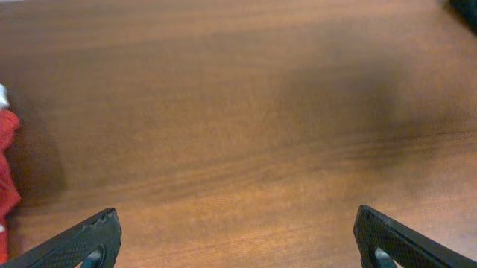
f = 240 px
> left or right to line up w/ the red cloth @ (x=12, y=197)?
Confirmed: left.
> how far ahead of the gripper tips is the red cloth along its axis
[millimeters]
146 mm forward.
